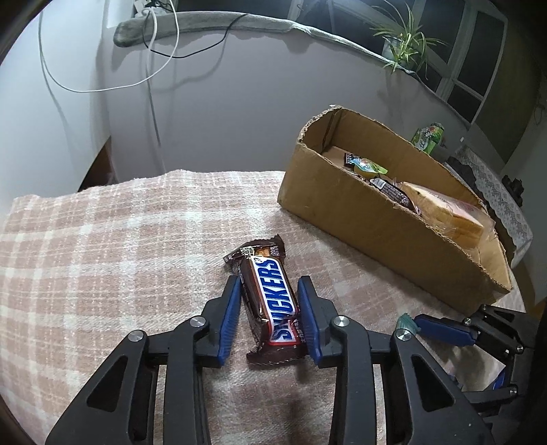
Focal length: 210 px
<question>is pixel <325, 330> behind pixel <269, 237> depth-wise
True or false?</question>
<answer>False.</answer>
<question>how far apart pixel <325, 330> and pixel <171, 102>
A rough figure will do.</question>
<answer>565 millimetres.</answer>
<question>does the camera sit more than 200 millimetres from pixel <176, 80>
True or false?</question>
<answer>True.</answer>
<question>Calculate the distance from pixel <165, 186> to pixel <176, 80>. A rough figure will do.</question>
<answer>411 millimetres.</answer>
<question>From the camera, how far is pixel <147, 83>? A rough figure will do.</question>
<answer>356 millimetres.</answer>
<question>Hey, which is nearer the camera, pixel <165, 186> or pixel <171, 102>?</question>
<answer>Pixel <165, 186>.</answer>
